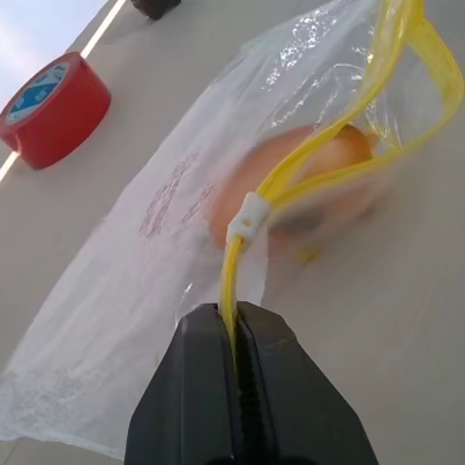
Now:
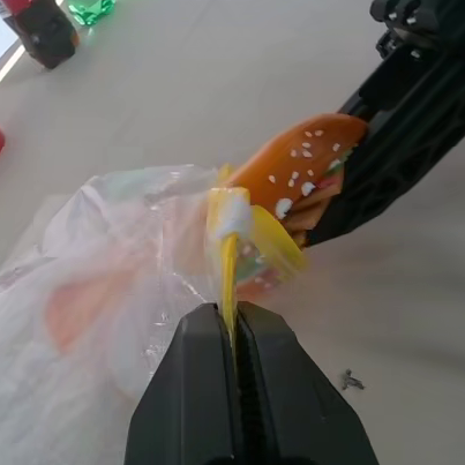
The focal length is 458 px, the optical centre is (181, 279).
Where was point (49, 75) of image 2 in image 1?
[153, 26]
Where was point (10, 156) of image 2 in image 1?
[118, 114]
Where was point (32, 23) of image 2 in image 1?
out of view
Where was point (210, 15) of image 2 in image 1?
out of view
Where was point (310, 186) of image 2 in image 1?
moved
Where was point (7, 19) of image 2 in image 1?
out of view
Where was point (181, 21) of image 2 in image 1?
out of view
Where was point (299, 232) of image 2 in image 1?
moved
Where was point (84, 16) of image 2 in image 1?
out of view
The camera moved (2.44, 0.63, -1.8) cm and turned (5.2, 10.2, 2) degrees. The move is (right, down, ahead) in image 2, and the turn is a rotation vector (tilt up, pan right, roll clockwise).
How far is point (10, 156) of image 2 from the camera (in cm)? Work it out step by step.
Same point in image 1: (118, 114)
Lens distortion: small
With the camera's turn undone = (118, 114) rotated by (-5.2, -10.2, -2) degrees = (30, 158)
Shift in x = 30 - 10 = 20 px
Pixels from centre = 30 - 181 = -151 px
Depth = (focal length * move right - pixels from centre * move ahead) / shift = (458 * 2.44 - (-151) * (-1.8)) / 20 = (1117.52 - 271.8) / 20 = 845.72 / 20 = 42.3 cm
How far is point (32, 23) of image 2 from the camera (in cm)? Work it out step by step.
Same point in image 1: out of view, so can't triangulate
Depth ≈ 47.2 cm
